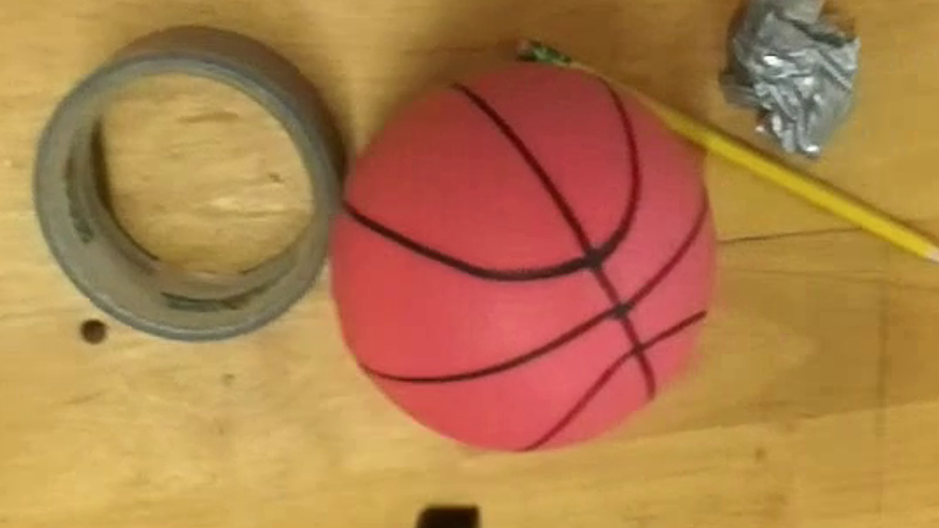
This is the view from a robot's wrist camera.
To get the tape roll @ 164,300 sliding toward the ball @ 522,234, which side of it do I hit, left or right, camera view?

left

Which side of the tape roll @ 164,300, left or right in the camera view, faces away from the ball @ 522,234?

left

